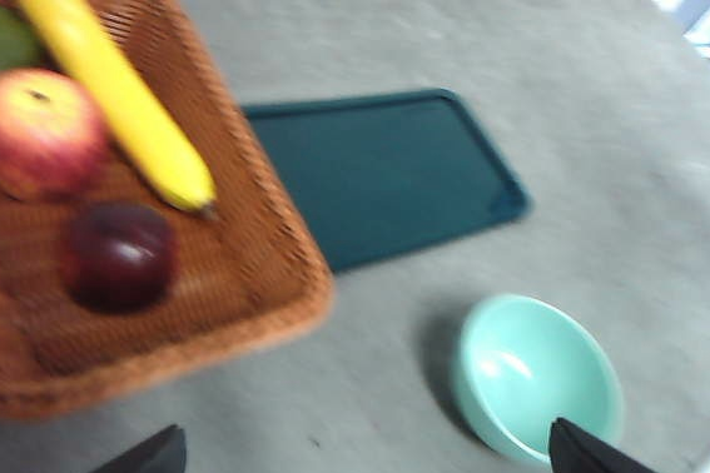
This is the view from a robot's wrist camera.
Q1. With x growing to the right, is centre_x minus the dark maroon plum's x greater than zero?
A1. yes

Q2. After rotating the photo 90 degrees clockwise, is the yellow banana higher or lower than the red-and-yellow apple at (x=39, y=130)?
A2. lower

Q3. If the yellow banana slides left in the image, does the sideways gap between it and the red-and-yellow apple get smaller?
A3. yes

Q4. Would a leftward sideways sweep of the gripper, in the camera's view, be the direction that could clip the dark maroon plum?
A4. yes

